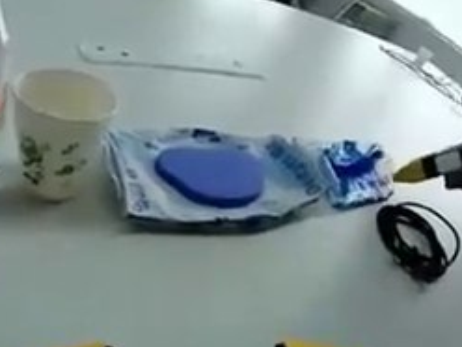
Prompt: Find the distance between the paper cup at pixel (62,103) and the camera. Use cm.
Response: 28 cm

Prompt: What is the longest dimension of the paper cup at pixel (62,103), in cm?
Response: 9 cm

